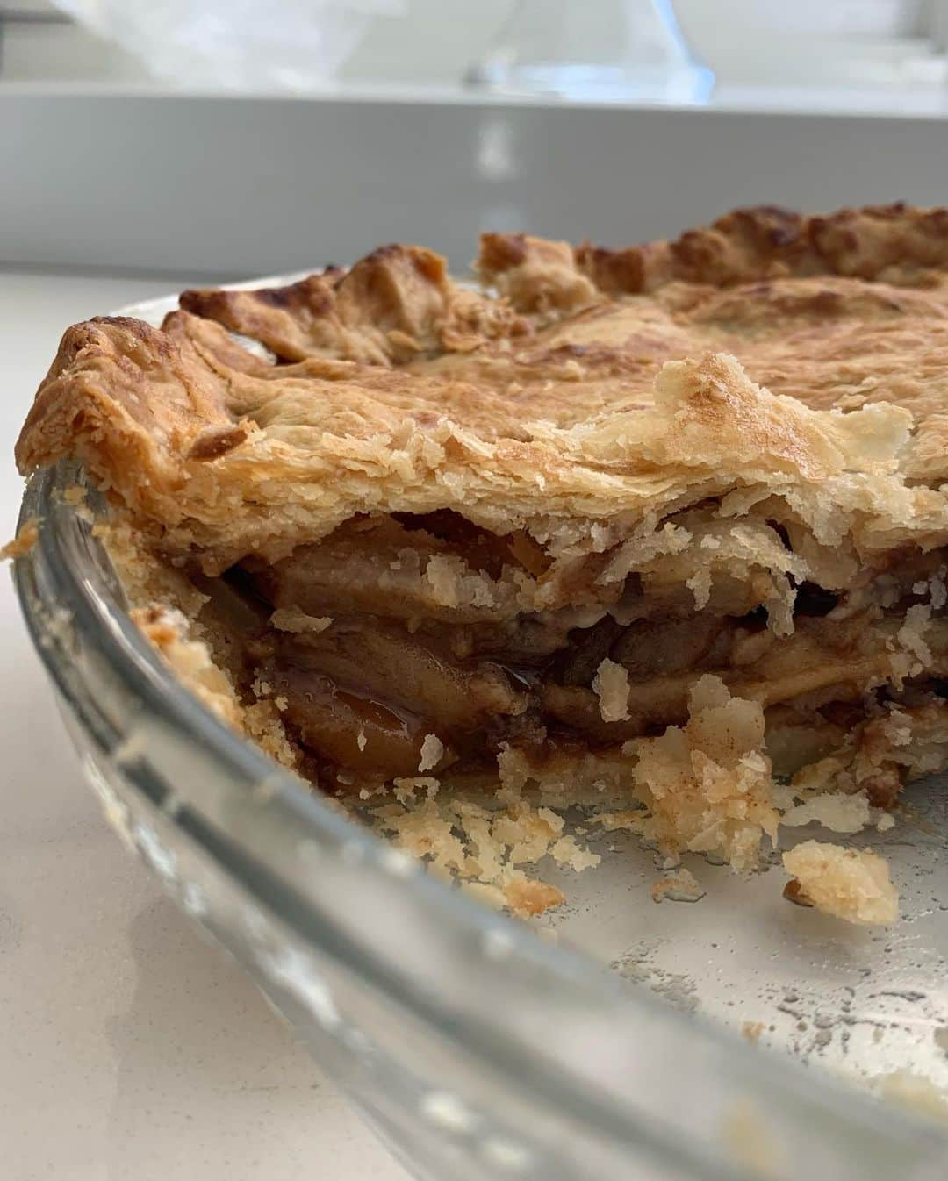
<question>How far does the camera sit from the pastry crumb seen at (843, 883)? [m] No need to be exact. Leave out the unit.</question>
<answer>0.26</answer>
